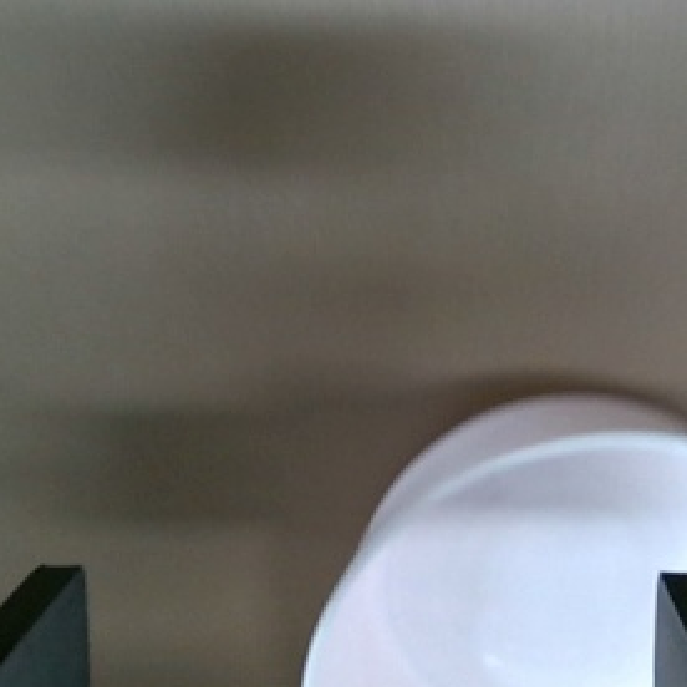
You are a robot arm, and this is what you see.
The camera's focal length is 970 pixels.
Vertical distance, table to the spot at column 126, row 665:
0.0 cm
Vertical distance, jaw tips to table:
5.9 cm
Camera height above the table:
20.4 cm
